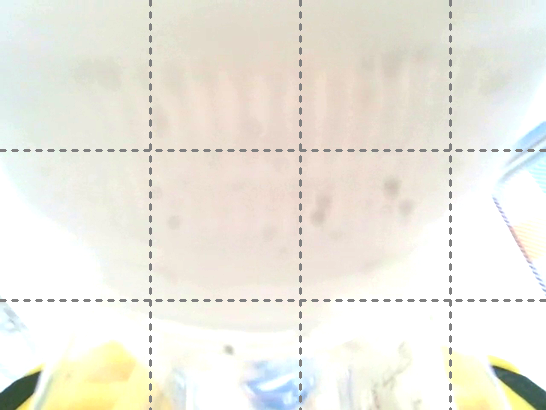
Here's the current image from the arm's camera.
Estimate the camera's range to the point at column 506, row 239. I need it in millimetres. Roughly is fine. 684 mm
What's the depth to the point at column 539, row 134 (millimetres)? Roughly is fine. 680 mm
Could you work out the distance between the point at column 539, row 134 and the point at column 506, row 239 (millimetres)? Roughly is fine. 225 mm
